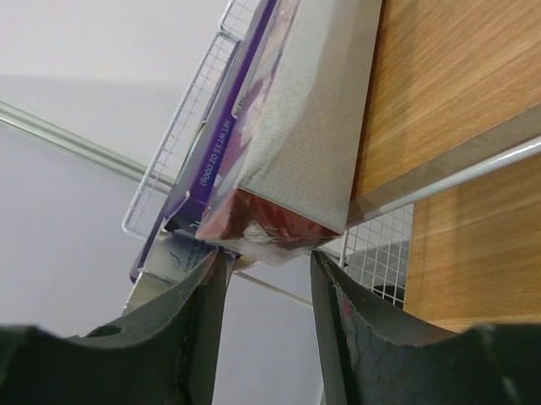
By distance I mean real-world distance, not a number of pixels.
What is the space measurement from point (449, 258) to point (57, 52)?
54.7cm

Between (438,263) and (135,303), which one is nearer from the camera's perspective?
(135,303)

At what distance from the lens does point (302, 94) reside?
0.131 m

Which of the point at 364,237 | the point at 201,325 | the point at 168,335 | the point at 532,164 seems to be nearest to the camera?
the point at 168,335

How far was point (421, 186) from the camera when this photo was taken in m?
0.112

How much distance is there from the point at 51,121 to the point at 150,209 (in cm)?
24.4

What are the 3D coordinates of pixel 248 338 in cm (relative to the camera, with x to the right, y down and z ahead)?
(-4.7, 29.4, 78.8)

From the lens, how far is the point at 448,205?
31.7cm

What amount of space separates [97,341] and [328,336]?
59 mm

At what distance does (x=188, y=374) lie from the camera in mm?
80

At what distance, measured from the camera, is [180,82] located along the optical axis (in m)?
0.494

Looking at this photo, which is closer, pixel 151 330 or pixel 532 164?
pixel 151 330

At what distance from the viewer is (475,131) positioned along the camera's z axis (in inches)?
3.62

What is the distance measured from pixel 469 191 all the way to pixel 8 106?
763 mm

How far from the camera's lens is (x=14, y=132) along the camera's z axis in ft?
2.266

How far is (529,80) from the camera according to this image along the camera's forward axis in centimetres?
8.4

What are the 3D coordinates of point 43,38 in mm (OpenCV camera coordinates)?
(-301, -218, 487)

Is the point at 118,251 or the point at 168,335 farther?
the point at 118,251

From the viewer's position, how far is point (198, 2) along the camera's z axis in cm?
37.5

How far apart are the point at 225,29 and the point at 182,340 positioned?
303 millimetres

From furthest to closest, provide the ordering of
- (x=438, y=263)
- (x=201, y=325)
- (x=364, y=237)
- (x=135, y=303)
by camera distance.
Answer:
(x=364, y=237)
(x=438, y=263)
(x=135, y=303)
(x=201, y=325)

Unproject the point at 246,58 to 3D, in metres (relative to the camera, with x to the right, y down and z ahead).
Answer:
(-0.014, -0.082, 0.210)

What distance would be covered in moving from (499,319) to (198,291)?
0.221 metres
